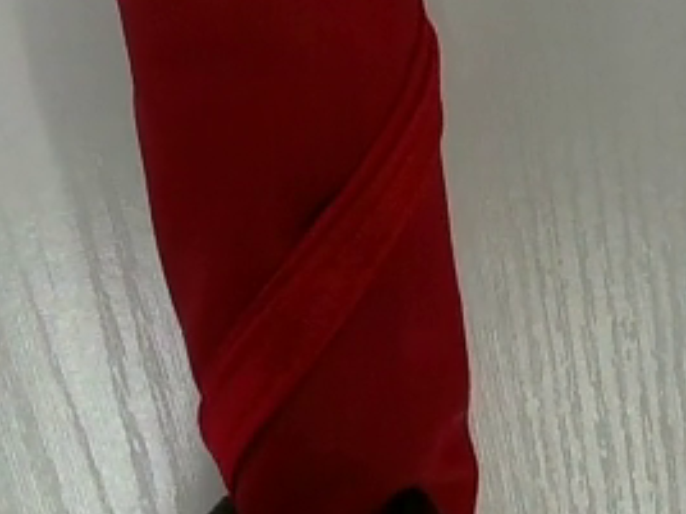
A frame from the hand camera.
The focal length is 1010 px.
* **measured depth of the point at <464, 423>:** 14.0 centimeters.
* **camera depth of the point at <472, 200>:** 14.7 centimeters.
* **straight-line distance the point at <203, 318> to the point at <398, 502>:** 3.5 centimeters.
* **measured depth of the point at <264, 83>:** 12.1 centimeters.
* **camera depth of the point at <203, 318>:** 12.8 centimeters.
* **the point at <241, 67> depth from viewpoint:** 12.1 centimeters.
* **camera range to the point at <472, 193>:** 14.7 centimeters.
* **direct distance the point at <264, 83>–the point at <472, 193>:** 3.9 centimeters.
